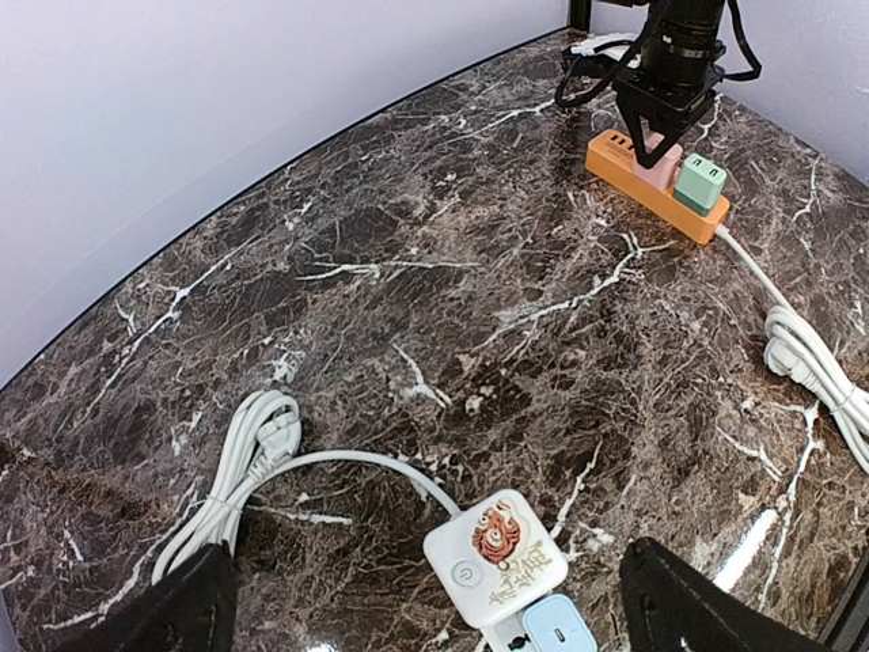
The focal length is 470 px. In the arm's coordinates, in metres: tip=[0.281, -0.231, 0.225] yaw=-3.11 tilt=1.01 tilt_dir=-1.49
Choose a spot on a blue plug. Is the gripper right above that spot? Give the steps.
Blue plug: at (553, 624)
Where the gripper would land: (458, 587)
Error right in the image ≈ 0.046 m
Error up in the image ≈ -0.022 m
Image right, in the arm's axes = (cos(yaw), sin(yaw)) = (cos(-3.11), sin(-3.11)) = (-1.000, -0.032)
Image up, in the arm's axes = (-sin(yaw), cos(yaw)) = (0.032, -1.000)
Move = error right × image right + error up × image up = 0.046 × (-1.000, -0.032) + (-0.022) × (0.032, -1.000) = (-0.047, 0.021) m
Goal = tip + move = (0.281, -0.231) + (-0.047, 0.021) = (0.234, -0.210) m
Distance to move = √((-0.047)² + 0.021²) = 0.051 m
Lined up (within 0.02 m)? 0.051 ≥ 0.02, so no
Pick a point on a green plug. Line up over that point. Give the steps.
Green plug: at (701, 179)
Where the gripper would land: (458, 587)
Error right in the image ≈ 0.231 m
Error up in the image ≈ 0.291 m
Image right, in the arm's axes = (cos(yaw), sin(yaw)) = (cos(-3.11), sin(-3.11)) = (-1.000, -0.032)
Image up, in the arm's axes = (-sin(yaw), cos(yaw)) = (0.032, -1.000)
Move = error right × image right + error up × image up = 0.231 × (-1.000, -0.032) + 0.291 × (0.032, -1.000) = (-0.222, -0.298) m
Goal = tip + move = (0.281, -0.231) + (-0.222, -0.298) = (0.059, -0.529) m
Distance to move = √((-0.222)² + (-0.298)²) = 0.372 m
Lined up already (within 0.02 m)? 0.372 ≥ 0.02, so no
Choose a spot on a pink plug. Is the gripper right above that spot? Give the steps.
Pink plug: at (659, 177)
Where the gripper would land: (458, 587)
Error right in the image ≈ 0.208 m
Error up in the image ≈ 0.327 m
Image right, in the arm's axes = (cos(yaw), sin(yaw)) = (cos(-3.11), sin(-3.11)) = (-1.000, -0.032)
Image up, in the arm's axes = (-sin(yaw), cos(yaw)) = (0.032, -1.000)
Move = error right × image right + error up × image up = 0.208 × (-1.000, -0.032) + 0.327 × (0.032, -1.000) = (-0.198, -0.334) m
Goal = tip + move = (0.281, -0.231) + (-0.198, -0.334) = (0.083, -0.565) m
Distance to move = √((-0.198)² + (-0.334)²) = 0.388 m
Lined up (within 0.02 m)? 0.388 ≥ 0.02, so no
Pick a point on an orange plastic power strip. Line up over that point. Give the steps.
Orange plastic power strip: at (611, 159)
Where the gripper would land: (458, 587)
Error right in the image ≈ 0.175 m
Error up in the image ≈ 0.372 m
Image right, in the arm's axes = (cos(yaw), sin(yaw)) = (cos(-3.11), sin(-3.11)) = (-1.000, -0.032)
Image up, in the arm's axes = (-sin(yaw), cos(yaw)) = (0.032, -1.000)
Move = error right × image right + error up × image up = 0.175 × (-1.000, -0.032) + 0.372 × (0.032, -1.000) = (-0.163, -0.378) m
Goal = tip + move = (0.281, -0.231) + (-0.163, -0.378) = (0.118, -0.609) m
Distance to move = √((-0.163)² + (-0.378)²) = 0.412 m
Lined up already (within 0.02 m)? 0.412 ≥ 0.02, so no
